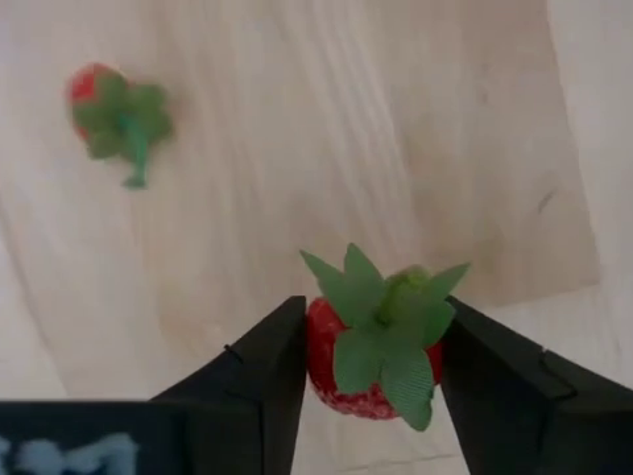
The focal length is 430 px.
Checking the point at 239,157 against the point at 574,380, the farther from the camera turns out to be the point at 239,157.
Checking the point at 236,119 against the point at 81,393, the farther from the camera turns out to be the point at 81,393.
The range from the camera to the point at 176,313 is 149 mm.
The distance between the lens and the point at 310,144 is 133 mm.
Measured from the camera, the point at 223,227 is 142 mm away.
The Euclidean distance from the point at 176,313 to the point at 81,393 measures 52 mm.
